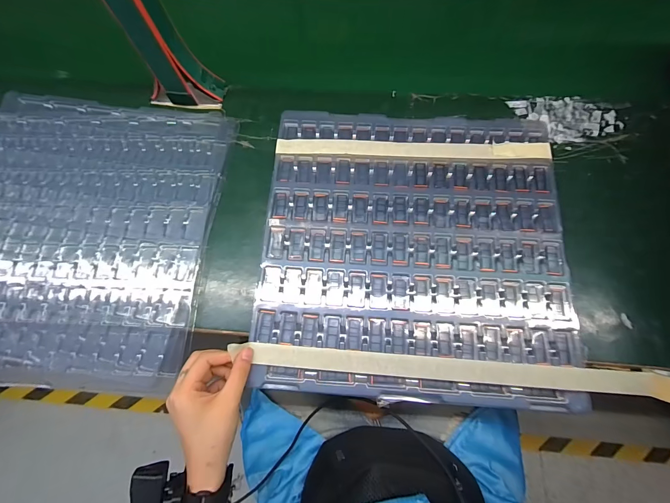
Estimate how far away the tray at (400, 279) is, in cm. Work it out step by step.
Opposite edges: (249, 325), (579, 325)
True size ≈ 43.9 cm
Size in pixels = 579 − 249 = 330 px
Focal length ≈ 310 px
Distance = focal length × true size ÷ size in pixels = 310 × 43.9 ÷ 330 = 41.2 cm
